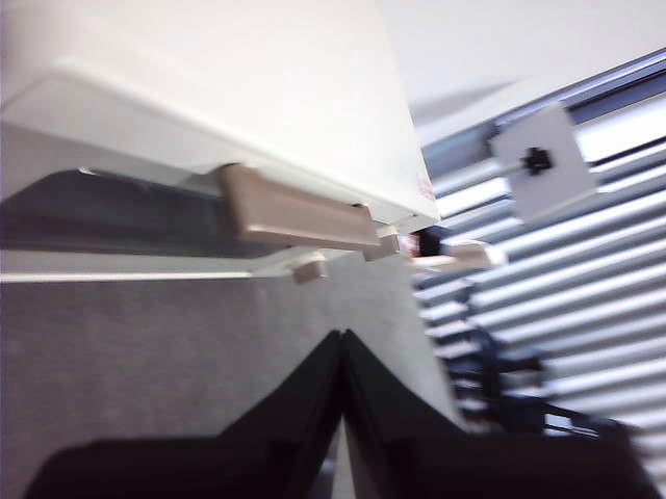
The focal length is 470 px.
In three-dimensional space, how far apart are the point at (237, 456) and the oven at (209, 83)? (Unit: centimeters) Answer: 12.1 centimeters
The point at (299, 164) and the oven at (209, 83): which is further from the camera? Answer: The point at (299, 164)
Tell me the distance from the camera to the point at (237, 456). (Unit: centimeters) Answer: 5.4 centimeters
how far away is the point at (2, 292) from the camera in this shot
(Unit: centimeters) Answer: 27.3 centimeters
